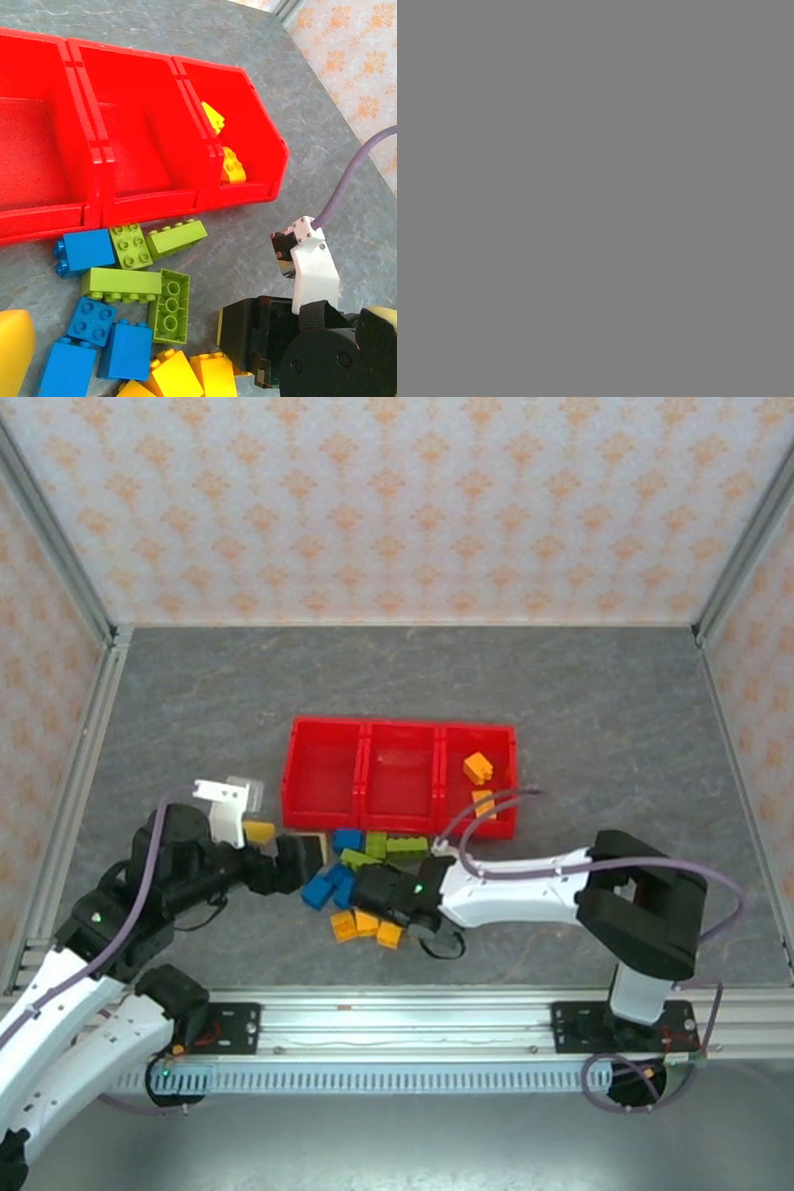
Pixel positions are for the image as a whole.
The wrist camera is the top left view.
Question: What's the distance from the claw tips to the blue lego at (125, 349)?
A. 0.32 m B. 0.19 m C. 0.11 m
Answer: B

